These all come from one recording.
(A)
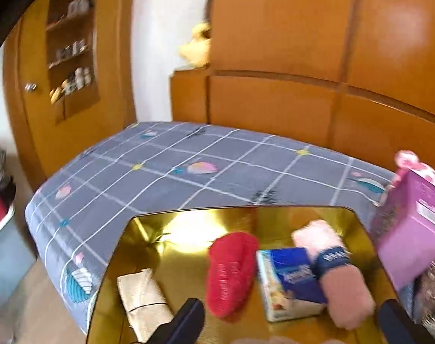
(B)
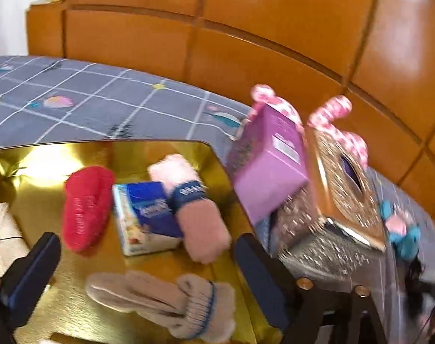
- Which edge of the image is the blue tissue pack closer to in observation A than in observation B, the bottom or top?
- Bottom.
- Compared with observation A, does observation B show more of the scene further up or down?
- Down.
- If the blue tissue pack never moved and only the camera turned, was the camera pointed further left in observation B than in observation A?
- No.
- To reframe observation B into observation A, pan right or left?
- Left.
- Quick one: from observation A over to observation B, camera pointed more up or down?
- Down.
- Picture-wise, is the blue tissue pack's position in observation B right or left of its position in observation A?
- Left.
